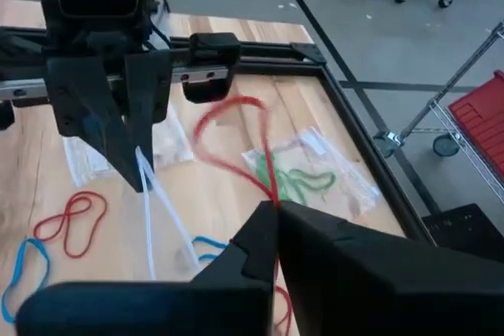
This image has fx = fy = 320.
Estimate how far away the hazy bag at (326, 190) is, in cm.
45.8
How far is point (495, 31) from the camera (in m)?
1.070
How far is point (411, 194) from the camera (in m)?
1.513
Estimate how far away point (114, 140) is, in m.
0.173
